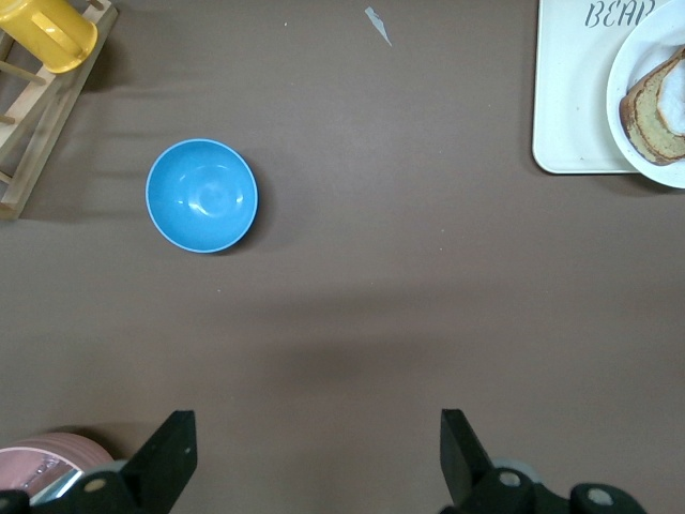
(1) distance from camera to the point at (572, 424)?
Solution: about 576 mm
(2) Say the depth of the point at (247, 244).
Solution: about 554 mm
(3) At what distance from the camera does the point at (386, 260) appear?
Solution: about 553 mm
(4) distance camera the point at (226, 174)
Solution: about 529 mm
(5) How far into the scene is the point at (52, 156), counting from the camera?
Solution: about 543 mm
